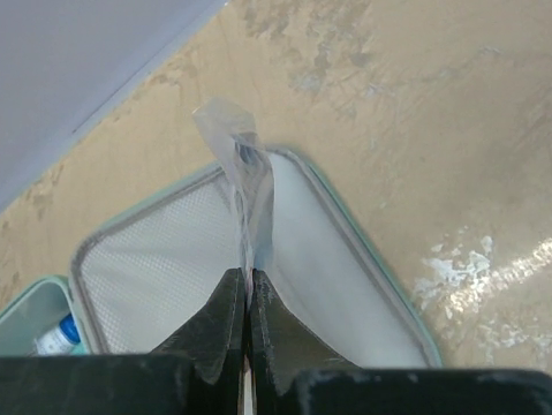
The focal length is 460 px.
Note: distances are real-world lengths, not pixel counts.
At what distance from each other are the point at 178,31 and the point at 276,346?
1.661ft

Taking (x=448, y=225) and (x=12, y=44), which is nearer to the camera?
(x=448, y=225)

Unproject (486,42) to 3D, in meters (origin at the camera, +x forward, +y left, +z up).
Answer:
(0.354, -0.159, 0.125)

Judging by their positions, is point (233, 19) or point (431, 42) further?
point (233, 19)

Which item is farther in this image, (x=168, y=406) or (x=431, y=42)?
(x=431, y=42)

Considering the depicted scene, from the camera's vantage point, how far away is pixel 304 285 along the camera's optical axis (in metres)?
0.371

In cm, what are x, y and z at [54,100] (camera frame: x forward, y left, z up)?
(53.7, 26.7, 12.9)

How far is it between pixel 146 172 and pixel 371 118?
0.244m

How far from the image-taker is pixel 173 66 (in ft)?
1.651

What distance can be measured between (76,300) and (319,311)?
19.7cm

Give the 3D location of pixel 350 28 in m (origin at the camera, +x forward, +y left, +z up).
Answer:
(0.411, -0.066, 0.159)

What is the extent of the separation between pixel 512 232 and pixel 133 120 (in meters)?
0.398

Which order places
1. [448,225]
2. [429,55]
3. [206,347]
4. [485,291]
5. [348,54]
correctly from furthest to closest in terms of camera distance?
[348,54]
[429,55]
[448,225]
[485,291]
[206,347]

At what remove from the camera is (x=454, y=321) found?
316mm

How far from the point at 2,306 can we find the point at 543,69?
2.014 ft

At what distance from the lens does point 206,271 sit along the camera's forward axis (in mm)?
343

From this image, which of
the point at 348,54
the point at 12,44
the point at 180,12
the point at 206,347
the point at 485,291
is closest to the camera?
the point at 206,347

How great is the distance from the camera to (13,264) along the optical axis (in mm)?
554

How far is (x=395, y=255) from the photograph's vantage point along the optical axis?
1.130 feet

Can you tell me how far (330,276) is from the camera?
1.194 feet

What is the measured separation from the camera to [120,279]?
35.8 centimetres

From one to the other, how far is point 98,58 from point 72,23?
52 millimetres

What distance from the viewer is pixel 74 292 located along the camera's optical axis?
14.09 inches
